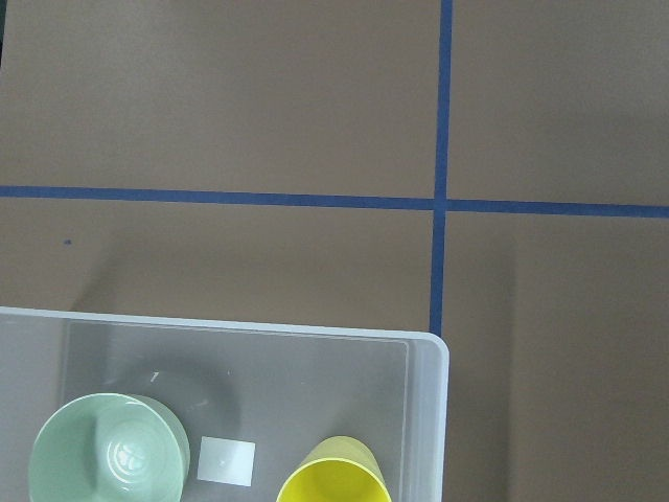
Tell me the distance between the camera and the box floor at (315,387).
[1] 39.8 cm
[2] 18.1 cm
1
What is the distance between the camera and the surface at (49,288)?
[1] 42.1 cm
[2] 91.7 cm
1
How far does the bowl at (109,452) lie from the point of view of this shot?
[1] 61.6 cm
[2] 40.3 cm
2
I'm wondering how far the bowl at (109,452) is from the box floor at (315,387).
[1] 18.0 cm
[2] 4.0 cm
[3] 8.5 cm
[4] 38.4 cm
1
